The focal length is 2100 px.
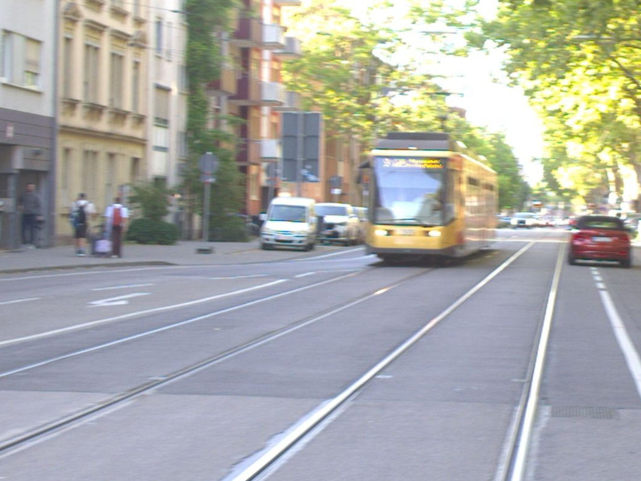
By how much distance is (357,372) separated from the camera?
19421mm

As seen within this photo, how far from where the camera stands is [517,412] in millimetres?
15938

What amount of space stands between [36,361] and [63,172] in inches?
1688

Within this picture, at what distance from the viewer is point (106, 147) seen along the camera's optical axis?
222ft

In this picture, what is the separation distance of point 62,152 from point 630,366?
42652 millimetres

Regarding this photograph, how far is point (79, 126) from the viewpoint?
6348 cm

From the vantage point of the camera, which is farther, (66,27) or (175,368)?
(66,27)

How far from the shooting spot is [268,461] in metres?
12.6

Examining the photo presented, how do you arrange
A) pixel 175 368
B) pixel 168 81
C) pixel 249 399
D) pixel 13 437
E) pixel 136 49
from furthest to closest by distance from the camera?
pixel 168 81, pixel 136 49, pixel 175 368, pixel 249 399, pixel 13 437

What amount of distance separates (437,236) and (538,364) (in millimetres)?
32402

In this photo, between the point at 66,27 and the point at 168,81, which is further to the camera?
the point at 168,81

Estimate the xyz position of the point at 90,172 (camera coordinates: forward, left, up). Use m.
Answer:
(65.53, 7.16, 2.10)

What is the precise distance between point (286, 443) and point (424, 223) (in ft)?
131

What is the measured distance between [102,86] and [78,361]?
4808 centimetres

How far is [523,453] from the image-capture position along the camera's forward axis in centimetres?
1333

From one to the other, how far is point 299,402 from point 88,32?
164 ft

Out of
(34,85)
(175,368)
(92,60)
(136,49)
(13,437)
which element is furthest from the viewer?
(136,49)

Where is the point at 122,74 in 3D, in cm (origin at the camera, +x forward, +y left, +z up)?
(6979, 657, 545)

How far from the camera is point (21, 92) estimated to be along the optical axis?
57.4 metres

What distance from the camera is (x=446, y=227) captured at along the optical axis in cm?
5343

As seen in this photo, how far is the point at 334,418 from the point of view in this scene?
15212 millimetres

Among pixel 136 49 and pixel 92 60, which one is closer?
pixel 92 60

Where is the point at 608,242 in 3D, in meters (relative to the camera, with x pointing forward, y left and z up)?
(57.35, -7.92, -0.06)
